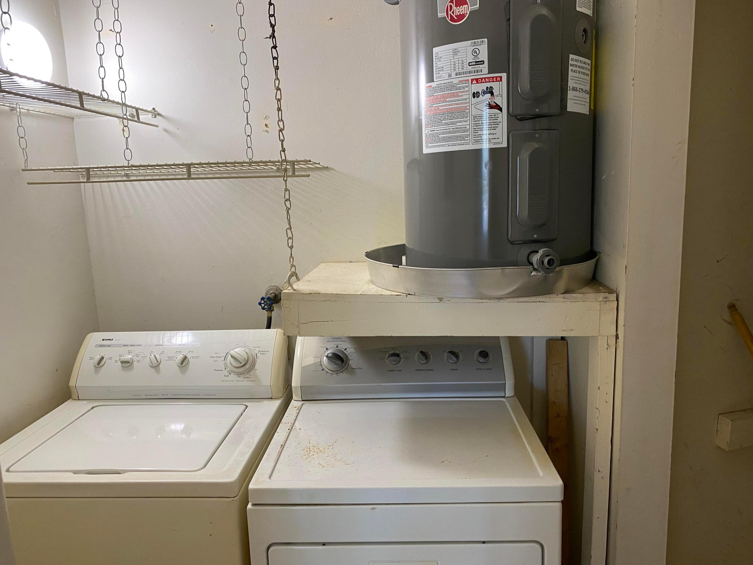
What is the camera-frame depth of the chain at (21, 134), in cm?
164.6
